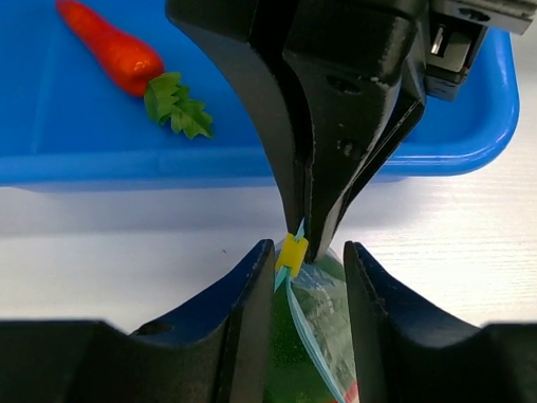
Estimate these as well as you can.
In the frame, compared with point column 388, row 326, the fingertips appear higher.
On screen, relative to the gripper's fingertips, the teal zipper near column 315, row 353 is lower.
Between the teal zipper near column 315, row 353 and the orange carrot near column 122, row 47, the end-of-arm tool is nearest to the teal zipper.
